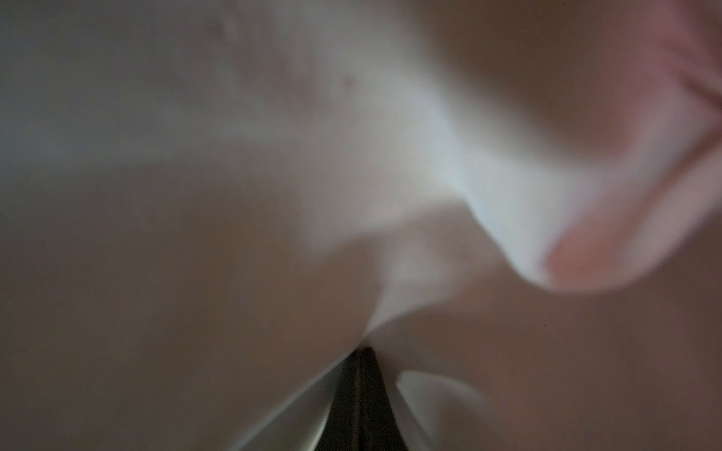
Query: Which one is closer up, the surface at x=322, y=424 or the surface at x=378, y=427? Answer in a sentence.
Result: The surface at x=378, y=427 is nearer the lens.
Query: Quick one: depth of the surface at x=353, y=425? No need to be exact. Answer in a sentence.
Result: It's about 6 cm away.
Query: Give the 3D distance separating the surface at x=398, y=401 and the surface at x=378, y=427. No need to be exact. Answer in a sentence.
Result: It comes to 3 cm.
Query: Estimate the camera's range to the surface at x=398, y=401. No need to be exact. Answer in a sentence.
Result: Its depth is about 9 cm.
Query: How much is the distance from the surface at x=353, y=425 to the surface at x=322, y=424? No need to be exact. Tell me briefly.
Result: Roughly 4 cm in a straight line.
